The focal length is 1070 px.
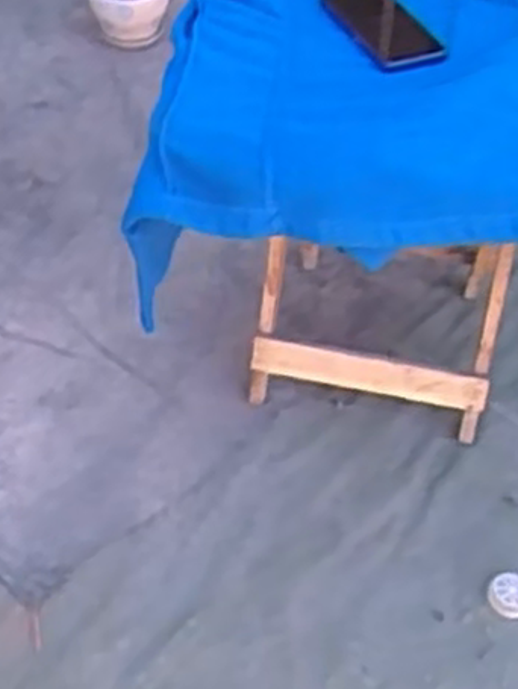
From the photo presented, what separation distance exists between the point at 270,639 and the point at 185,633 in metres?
0.095

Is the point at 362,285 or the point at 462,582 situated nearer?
the point at 462,582

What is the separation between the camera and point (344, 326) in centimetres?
149.0

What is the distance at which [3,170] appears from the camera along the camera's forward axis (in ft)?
5.624

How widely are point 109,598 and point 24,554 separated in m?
0.120

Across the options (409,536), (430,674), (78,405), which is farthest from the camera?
(78,405)

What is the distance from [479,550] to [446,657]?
14.5cm

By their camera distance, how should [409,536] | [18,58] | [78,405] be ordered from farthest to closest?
[18,58]
[78,405]
[409,536]

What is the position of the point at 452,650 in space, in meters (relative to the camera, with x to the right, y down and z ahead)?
(0.209, 0.331, 1.187)

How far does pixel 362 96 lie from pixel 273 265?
322mm

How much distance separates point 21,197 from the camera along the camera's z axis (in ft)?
5.443

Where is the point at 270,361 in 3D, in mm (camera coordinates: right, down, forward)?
(14, 20, 1346)

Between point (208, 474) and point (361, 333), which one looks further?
point (361, 333)

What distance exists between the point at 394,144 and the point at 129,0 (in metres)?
0.971

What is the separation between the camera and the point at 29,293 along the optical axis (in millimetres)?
1534

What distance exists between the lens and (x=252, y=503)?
1.322 meters

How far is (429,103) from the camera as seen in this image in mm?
1027

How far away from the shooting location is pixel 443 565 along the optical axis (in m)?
1.261

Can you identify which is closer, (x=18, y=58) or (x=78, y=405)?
(x=78, y=405)

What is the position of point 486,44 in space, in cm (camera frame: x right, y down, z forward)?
(23.1, -30.4, 107.9)

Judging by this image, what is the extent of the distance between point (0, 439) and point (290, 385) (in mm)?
380

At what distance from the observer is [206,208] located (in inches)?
39.11

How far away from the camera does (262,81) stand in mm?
1058
